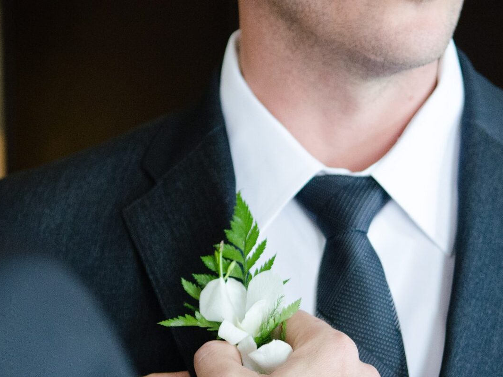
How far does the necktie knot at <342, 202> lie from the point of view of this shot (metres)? About 0.799 m.
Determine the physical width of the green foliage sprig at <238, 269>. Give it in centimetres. Around 7.0 cm, I'd say.
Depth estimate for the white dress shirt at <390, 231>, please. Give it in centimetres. 81.0 cm or so.
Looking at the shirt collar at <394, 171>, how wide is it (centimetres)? 15.5 cm wide.
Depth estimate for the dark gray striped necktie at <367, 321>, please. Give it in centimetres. 76.4 cm from the camera.
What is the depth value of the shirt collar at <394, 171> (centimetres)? 80.4 cm or so.
